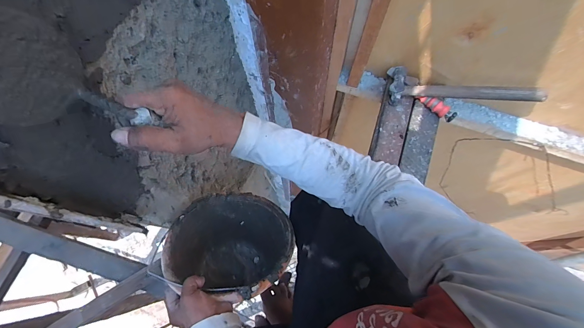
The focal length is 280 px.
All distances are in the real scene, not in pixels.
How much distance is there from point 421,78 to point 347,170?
1.748ft

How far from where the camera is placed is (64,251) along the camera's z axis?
77.8 centimetres

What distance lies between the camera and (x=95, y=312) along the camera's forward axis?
732 millimetres

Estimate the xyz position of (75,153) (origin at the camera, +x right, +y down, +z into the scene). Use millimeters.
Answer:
(-263, -13, 345)

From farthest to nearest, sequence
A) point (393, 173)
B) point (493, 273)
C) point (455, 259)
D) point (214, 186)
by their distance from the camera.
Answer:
1. point (214, 186)
2. point (393, 173)
3. point (455, 259)
4. point (493, 273)

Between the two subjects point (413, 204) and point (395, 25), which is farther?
point (395, 25)

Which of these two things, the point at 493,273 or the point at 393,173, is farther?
the point at 393,173

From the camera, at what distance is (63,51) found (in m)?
0.256

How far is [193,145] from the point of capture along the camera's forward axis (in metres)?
0.313

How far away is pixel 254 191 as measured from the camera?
103.4 centimetres

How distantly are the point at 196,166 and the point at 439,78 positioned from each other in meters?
0.693

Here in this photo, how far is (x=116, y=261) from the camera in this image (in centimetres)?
81.6

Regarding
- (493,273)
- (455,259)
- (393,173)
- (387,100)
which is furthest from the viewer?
(387,100)

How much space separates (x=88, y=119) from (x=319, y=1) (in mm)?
376

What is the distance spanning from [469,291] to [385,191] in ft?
0.490

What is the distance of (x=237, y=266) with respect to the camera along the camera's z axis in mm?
707

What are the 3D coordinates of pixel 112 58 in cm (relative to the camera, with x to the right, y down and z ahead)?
(-22.3, -13.1, 35.2)

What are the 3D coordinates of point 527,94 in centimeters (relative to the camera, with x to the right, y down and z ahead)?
(50.4, -14.9, 60.6)

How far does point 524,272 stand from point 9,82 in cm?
43.1

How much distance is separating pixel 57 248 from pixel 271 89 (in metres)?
0.729

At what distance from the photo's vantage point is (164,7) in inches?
15.81

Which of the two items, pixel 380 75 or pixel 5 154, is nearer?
pixel 5 154

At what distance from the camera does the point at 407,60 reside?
0.726m
